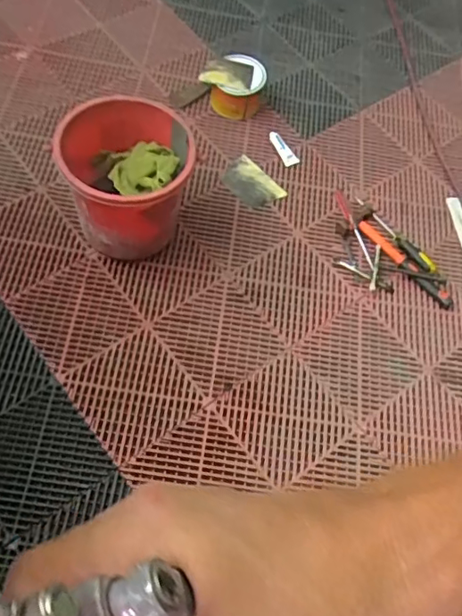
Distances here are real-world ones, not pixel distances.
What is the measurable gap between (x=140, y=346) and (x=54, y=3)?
1.21m

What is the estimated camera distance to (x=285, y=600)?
155 millimetres

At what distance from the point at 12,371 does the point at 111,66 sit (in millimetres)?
943

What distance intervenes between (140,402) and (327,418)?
0.35 metres

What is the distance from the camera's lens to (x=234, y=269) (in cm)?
120.6

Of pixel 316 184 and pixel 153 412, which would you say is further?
pixel 316 184

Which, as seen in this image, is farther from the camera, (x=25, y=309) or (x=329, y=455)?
(x=25, y=309)

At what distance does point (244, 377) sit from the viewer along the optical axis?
1080 millimetres

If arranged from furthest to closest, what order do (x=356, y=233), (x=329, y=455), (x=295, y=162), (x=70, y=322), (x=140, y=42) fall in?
(x=140, y=42)
(x=295, y=162)
(x=356, y=233)
(x=70, y=322)
(x=329, y=455)

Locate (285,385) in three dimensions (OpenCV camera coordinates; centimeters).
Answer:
(10.5, 14.8, 107.8)

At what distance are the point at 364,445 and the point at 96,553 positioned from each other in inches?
36.39

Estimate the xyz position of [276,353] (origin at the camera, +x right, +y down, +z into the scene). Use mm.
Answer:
(89, 91, 1113)

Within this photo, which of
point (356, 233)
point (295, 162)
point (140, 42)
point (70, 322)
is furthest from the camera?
point (140, 42)

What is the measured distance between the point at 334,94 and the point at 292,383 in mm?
865

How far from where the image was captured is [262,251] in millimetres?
1240

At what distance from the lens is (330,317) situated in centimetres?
116.4

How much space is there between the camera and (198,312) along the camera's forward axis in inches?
45.42

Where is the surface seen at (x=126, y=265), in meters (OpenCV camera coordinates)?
(-0.222, -0.090, 1.190)

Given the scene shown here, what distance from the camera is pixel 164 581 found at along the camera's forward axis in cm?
14.1

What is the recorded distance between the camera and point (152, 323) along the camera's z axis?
1.13m

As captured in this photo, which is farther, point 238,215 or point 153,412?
point 238,215

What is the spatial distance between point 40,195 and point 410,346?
0.88 metres

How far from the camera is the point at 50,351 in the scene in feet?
3.55
